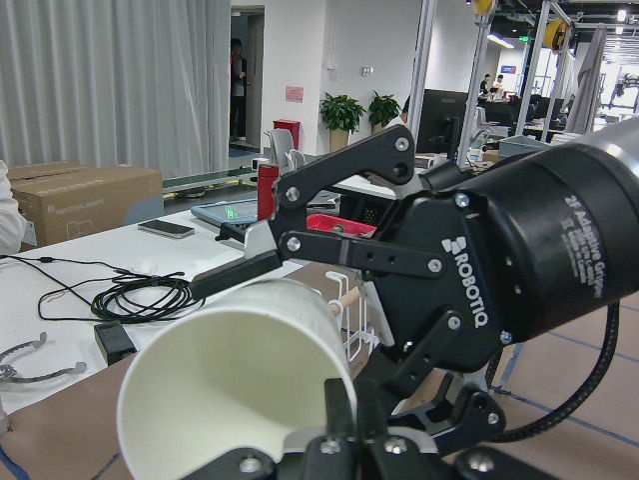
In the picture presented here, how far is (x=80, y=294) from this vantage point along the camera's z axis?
3.290ft

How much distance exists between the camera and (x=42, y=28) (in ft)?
10.294

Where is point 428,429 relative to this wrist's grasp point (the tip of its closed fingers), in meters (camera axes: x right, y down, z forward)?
(0.034, 0.025, 0.043)

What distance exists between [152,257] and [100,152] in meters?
2.891

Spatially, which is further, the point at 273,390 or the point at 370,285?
the point at 273,390

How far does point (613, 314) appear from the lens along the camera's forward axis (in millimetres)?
231

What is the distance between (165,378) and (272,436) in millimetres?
55

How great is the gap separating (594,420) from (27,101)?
368.4cm

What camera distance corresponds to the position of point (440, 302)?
0.640 ft

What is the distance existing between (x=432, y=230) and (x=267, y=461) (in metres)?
0.117

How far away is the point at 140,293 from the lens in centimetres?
101.9

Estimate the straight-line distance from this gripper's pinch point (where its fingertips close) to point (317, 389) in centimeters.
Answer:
5.1

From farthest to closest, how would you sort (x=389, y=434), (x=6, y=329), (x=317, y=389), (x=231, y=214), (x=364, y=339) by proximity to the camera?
(x=231, y=214)
(x=6, y=329)
(x=364, y=339)
(x=317, y=389)
(x=389, y=434)

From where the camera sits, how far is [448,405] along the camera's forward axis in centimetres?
20.9

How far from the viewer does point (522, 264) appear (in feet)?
0.578

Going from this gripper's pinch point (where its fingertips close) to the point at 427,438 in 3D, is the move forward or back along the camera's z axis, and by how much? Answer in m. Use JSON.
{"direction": "back", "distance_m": 0.024}

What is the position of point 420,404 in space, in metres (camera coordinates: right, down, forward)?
(0.050, 0.082, 0.233)

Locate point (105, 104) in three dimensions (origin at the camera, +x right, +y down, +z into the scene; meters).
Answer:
(-1.697, -1.076, 3.624)

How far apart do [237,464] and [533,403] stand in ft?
2.187

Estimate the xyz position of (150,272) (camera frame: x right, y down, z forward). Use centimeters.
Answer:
(-41.8, 7.4, 112.6)

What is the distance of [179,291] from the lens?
3.377 feet

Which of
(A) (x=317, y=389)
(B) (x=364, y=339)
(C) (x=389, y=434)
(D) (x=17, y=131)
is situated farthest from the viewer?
(D) (x=17, y=131)

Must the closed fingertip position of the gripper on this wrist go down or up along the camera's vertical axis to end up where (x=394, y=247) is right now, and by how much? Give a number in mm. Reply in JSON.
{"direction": "up", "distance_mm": 55}

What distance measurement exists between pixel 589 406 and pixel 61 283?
105.6 centimetres

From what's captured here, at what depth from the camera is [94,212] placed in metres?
2.839

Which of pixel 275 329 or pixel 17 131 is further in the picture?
pixel 17 131

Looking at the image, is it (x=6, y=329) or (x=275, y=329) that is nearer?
(x=275, y=329)
